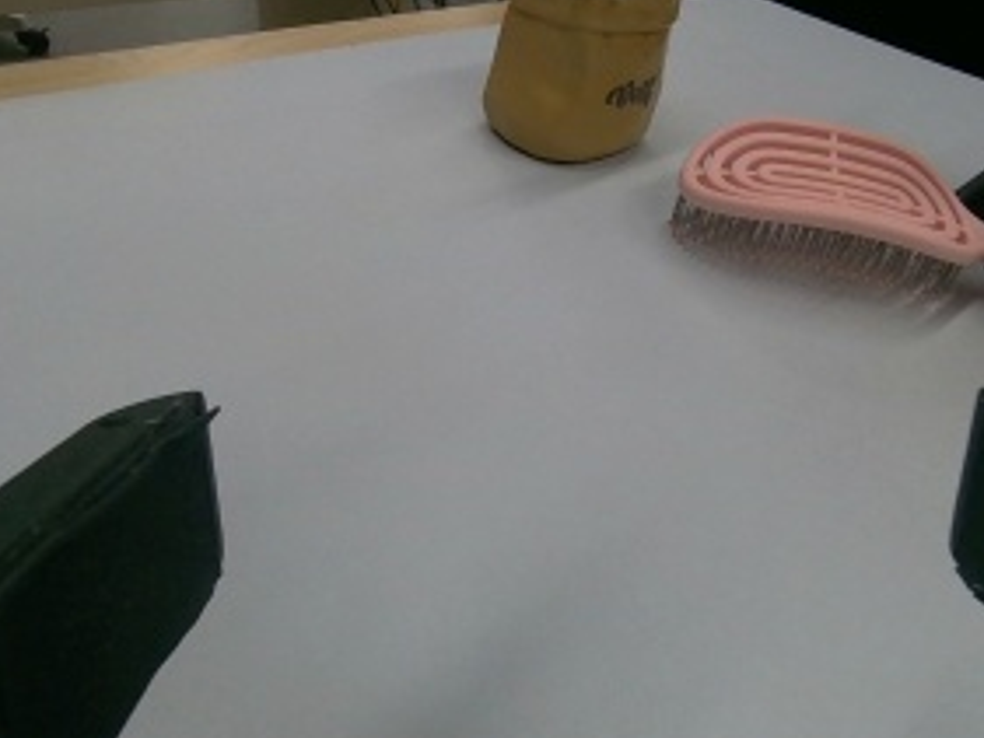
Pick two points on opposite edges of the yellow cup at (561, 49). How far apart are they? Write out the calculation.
Actual size ≈ 7.4 cm
Edge pixels: (500, 36), (661, 72)
Size in the image = sqrt((661 - 500)^2 + (72 - 36)^2) = 165 px
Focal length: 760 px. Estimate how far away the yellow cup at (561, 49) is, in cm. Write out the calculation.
Distance = focal length * actual size / size in the image = 760 * 7.4 / 165 = 34.1 cm
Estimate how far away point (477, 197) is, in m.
0.320
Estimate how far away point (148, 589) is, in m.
0.074
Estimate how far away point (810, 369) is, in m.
0.257
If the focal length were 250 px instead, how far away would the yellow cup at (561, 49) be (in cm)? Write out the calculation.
Distance = focal length * actual size / size in the image = 250 * 7.4 / 165 = 11.2 cm
